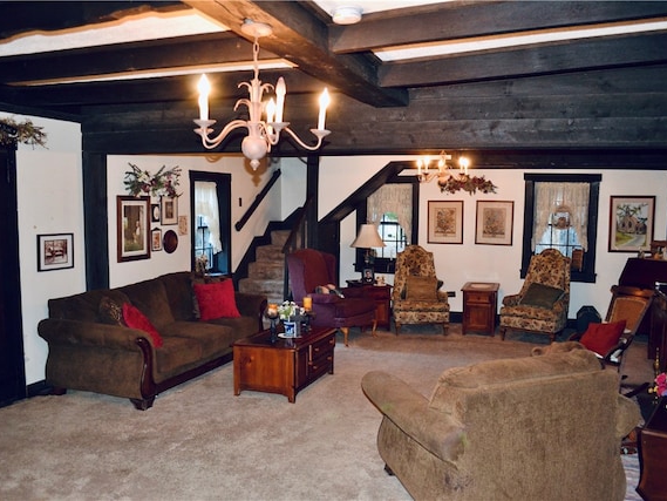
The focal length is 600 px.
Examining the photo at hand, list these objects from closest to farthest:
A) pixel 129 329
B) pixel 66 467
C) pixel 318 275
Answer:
pixel 66 467 < pixel 129 329 < pixel 318 275

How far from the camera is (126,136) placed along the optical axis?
19.1 ft

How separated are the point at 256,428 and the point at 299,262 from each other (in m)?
3.08

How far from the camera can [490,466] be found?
3.02 m

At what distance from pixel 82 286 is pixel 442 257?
508 cm

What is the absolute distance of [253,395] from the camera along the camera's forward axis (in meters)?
5.49

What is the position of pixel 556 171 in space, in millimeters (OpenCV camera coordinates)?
(3090, -1090, 8368)

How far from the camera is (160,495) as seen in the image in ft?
11.9

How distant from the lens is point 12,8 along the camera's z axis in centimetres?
290

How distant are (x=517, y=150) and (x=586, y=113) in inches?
22.3

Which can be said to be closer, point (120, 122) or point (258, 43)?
point (258, 43)

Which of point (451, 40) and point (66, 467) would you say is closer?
point (451, 40)

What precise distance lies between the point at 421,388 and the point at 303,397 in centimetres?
114

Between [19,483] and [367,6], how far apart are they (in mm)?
3488

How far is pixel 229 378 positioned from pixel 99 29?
3.69 meters

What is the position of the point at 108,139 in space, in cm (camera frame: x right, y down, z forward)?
(-221, -109, 586)

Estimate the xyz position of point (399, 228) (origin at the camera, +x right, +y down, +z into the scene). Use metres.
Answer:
(1.00, -0.34, 9.19)

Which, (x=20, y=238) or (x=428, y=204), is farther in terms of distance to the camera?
(x=428, y=204)

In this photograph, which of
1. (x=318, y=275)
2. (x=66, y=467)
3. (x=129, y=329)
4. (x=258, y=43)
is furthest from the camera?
(x=318, y=275)

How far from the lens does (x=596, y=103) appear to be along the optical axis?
434 cm

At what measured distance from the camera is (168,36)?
3465 millimetres

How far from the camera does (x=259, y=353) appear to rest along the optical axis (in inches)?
212

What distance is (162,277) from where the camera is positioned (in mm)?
6613
